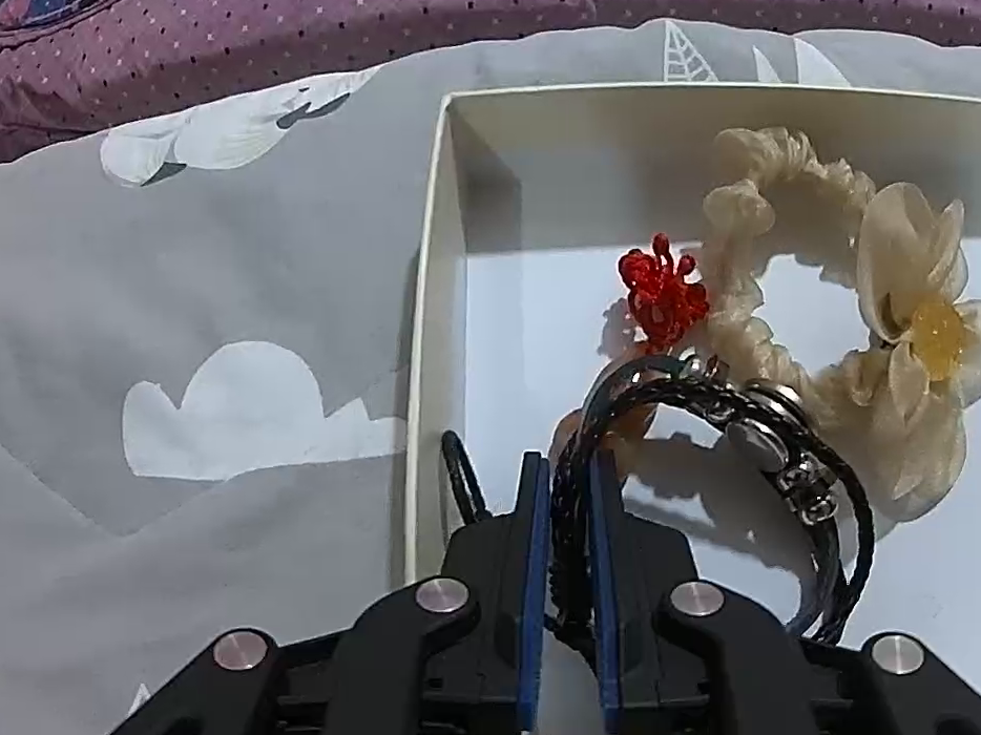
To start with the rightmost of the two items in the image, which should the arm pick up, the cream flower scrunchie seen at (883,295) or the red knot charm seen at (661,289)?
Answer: the cream flower scrunchie
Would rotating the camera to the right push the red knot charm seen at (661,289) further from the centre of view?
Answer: no
